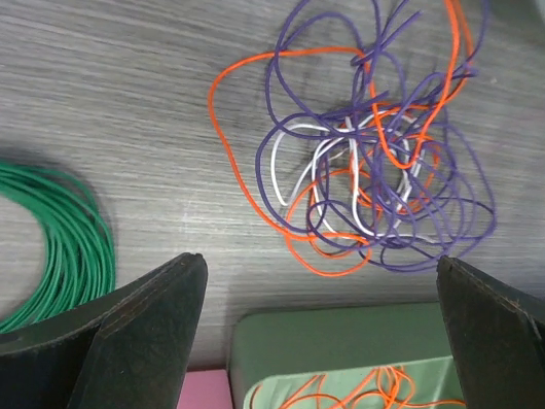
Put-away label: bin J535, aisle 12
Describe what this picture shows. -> A gripper is held over a grey wood-grain surface with a tangle of purple, orange and white cord, a green coil, and a green container with orange cord in it.
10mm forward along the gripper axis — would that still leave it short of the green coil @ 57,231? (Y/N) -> Y
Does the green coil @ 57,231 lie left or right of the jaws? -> left
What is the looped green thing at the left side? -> A coil of green cord or wire.
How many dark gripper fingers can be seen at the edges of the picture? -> There are two dark gripper fingers.
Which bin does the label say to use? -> The label says to use bin J535.
